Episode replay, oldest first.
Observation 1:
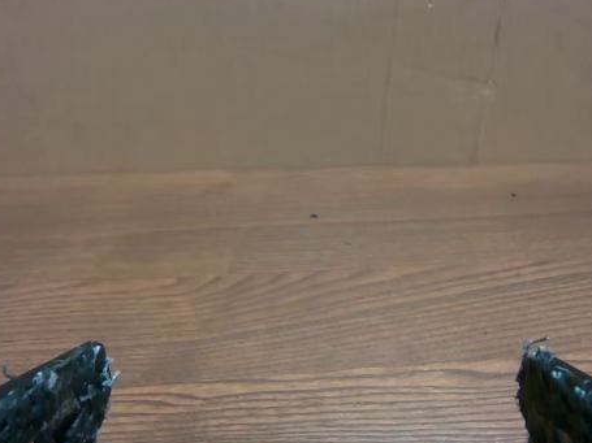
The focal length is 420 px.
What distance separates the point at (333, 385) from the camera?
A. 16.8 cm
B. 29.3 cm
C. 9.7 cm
B. 29.3 cm
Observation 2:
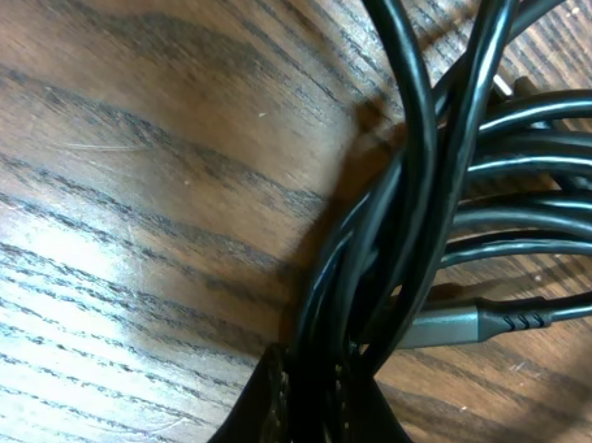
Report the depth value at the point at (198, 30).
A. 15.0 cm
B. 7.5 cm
B. 7.5 cm
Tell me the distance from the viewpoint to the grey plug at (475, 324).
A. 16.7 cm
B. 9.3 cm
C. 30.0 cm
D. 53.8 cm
B. 9.3 cm
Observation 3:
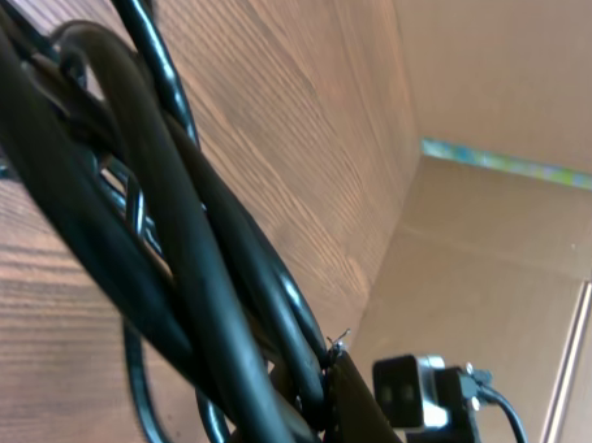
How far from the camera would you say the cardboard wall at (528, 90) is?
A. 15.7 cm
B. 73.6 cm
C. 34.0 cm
B. 73.6 cm
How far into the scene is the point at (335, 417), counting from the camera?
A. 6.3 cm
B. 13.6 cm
A. 6.3 cm
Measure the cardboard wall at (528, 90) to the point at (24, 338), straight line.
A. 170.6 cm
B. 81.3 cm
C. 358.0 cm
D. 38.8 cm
B. 81.3 cm
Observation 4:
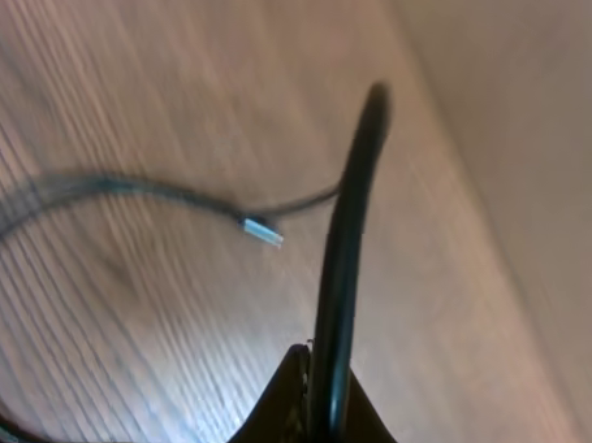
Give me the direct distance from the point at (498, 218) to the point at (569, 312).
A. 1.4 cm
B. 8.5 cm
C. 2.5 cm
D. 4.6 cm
B. 8.5 cm
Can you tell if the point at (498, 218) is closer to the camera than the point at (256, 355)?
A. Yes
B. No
B. No
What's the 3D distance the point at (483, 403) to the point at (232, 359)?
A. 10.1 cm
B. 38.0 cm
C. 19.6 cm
C. 19.6 cm
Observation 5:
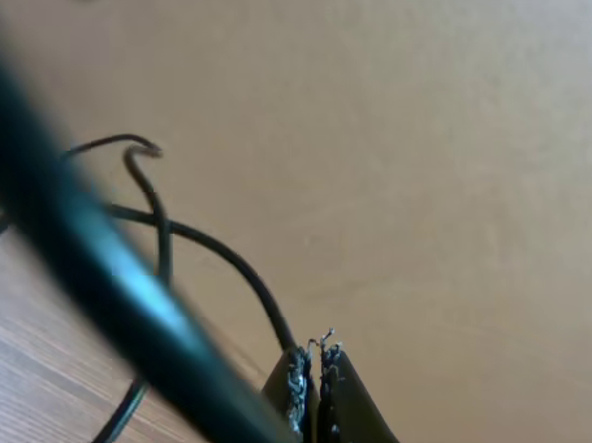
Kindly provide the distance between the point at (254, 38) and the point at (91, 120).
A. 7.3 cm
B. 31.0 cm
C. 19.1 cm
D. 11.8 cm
C. 19.1 cm
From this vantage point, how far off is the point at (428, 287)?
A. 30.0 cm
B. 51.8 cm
B. 51.8 cm
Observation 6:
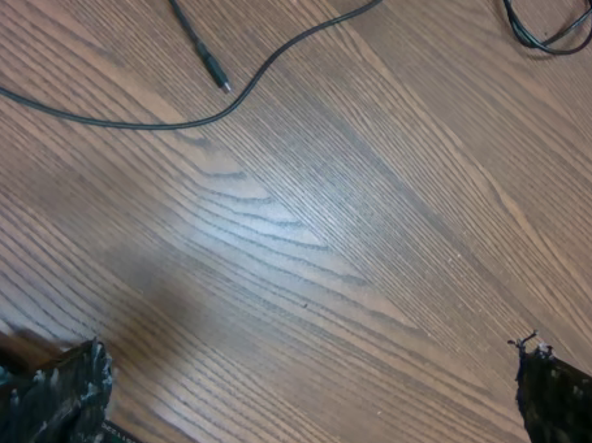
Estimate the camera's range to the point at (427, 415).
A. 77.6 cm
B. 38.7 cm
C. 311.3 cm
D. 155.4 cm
B. 38.7 cm
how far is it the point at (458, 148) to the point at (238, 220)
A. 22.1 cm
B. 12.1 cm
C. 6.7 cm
A. 22.1 cm
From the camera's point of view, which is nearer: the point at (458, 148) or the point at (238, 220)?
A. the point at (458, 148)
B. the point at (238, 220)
B. the point at (238, 220)
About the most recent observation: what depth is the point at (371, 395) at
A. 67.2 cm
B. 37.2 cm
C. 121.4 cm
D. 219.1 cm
B. 37.2 cm
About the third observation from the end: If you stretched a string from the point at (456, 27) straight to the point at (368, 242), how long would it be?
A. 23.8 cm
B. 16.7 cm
B. 16.7 cm
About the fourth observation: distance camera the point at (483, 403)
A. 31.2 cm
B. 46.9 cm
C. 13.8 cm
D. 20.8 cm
A. 31.2 cm
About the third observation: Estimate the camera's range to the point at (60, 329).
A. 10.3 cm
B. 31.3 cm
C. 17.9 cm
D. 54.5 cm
B. 31.3 cm
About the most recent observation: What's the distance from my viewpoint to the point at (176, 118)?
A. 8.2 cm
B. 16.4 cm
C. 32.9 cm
C. 32.9 cm
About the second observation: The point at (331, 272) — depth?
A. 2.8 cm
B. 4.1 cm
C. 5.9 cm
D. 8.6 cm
D. 8.6 cm
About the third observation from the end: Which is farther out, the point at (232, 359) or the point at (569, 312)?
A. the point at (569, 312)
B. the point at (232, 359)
A. the point at (569, 312)
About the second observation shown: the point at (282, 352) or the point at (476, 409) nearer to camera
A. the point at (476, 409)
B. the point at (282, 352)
B. the point at (282, 352)
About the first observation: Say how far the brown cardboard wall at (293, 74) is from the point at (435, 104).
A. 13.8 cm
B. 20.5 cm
B. 20.5 cm
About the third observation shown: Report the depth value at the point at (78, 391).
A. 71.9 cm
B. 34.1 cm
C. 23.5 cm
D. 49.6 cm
B. 34.1 cm
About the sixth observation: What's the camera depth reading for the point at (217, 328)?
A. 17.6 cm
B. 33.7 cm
B. 33.7 cm
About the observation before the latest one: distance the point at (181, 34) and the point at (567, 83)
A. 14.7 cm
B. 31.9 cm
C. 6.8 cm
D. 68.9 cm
B. 31.9 cm
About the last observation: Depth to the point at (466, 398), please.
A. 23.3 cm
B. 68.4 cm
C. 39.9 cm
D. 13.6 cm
C. 39.9 cm
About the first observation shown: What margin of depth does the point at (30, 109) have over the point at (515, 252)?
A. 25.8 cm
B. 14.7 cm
B. 14.7 cm
